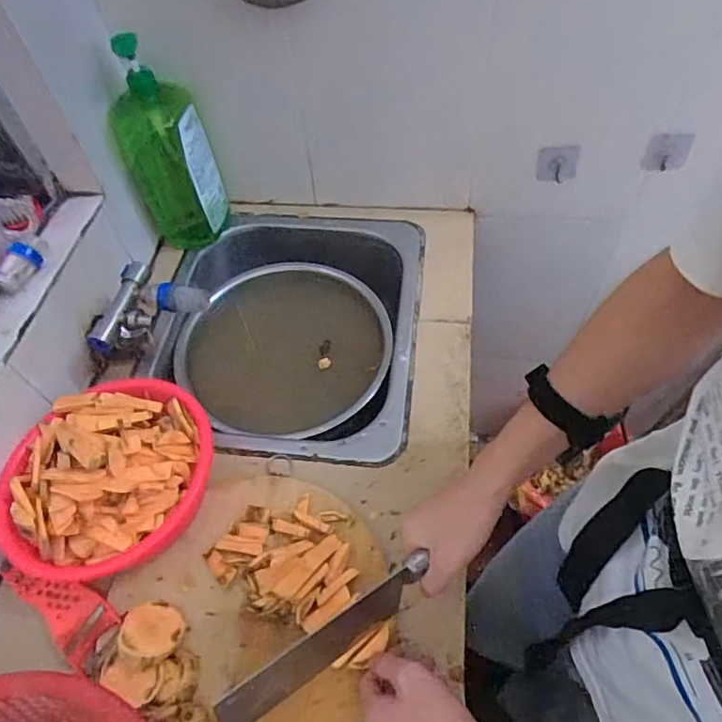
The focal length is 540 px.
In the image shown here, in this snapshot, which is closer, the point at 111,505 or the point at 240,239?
the point at 111,505

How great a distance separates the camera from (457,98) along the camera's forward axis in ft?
2.463

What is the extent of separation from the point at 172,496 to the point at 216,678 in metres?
0.175

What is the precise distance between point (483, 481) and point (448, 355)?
0.291 m

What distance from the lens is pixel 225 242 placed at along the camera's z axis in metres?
0.847

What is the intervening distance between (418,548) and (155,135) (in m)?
0.595

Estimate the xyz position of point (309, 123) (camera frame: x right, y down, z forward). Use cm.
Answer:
(-7.3, -33.8, 77.3)

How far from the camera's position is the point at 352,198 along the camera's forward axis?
87.7 cm

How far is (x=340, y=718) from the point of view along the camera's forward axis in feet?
1.635

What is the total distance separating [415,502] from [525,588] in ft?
0.652

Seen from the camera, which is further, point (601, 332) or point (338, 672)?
point (338, 672)

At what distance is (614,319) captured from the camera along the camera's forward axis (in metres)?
0.415

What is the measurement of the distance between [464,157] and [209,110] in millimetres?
377

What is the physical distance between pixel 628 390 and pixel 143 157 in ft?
2.088

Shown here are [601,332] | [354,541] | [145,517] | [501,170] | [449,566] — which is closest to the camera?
[601,332]

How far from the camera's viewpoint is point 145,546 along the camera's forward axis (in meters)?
0.514

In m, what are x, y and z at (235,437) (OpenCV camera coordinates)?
(-0.158, 0.097, 0.685)

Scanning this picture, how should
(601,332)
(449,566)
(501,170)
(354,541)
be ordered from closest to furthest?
1. (601,332)
2. (449,566)
3. (354,541)
4. (501,170)

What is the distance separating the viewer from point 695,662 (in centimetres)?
36.3

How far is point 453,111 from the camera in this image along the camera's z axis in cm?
76.8

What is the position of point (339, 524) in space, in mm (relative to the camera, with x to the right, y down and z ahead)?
(-23, 178, 591)

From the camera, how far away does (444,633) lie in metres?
0.532

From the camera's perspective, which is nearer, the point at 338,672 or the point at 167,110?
the point at 338,672
